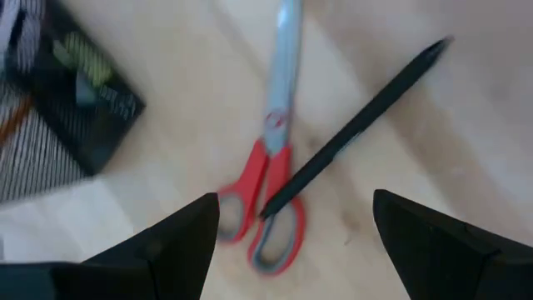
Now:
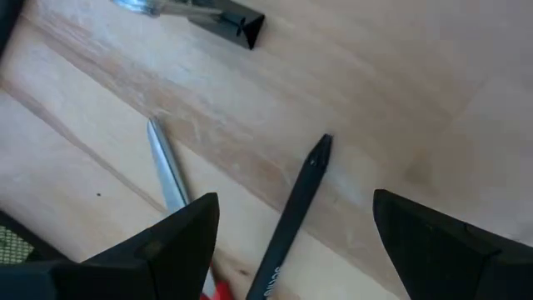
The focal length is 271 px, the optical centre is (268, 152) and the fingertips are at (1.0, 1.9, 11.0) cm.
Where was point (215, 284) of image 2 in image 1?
[283, 145]
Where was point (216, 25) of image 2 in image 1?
out of view
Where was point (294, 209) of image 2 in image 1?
[381, 100]
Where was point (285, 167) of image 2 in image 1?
[392, 61]
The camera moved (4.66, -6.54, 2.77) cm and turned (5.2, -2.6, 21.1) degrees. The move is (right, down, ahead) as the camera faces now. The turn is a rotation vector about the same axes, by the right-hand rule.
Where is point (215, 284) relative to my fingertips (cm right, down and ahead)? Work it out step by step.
Same point in image 1: (283, 145)
Lens distortion: small
Corrected for the turn = (283, 145) rotated by (-5.2, 2.6, -21.1) degrees = (296, 162)
Parallax in y = 162 − 284 = -122 px
Pixels from centre = 162 − 152 = 10 px
Depth = (focal length × move down − pixels from centre × move ahead) ÷ parallax = (271 × (-6.54) − 10 × 2.77) ÷ (-122) = (-1772.34 − 27.7) ÷ (-122) = -1800.04 ÷ (-122) = 14.8 cm
Right of the camera = (x − centre x) × depth ÷ focal length = (215 − 268) × 14.8 ÷ 271 = -2.9 cm
Down from the camera = (y − centre y) × depth ÷ focal length = (284 − 152) × 14.8 ÷ 271 = 7.2 cm
From the fingertips = (right, down, depth) − fingertips = (-2.9, 7.2, 14.8) − (1.0, 1.9, 11.0) = (-3.9, 5.3, 3.8) cm
Is that point where the fingertips would close? no
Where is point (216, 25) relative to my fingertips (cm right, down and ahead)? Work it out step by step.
Same point in image 1: out of view, so can't triangulate
Depth by eye ≈ 10.3 cm
Right of the camera = (x − centre x) × depth ÷ focal length = (216 − 268) × 10.3 ÷ 271 = -2.0 cm
Down from the camera = (y − centre y) × depth ÷ focal length = (25 − 152) × 10.3 ÷ 271 = -4.8 cm
From the fingertips = (right, down, depth) − fingertips = (-2.0, -4.8, 10.3) − (1.0, 1.9, 11.0) = (-3.0, -6.7, -0.7) cm
Is that point where the fingertips would close? no
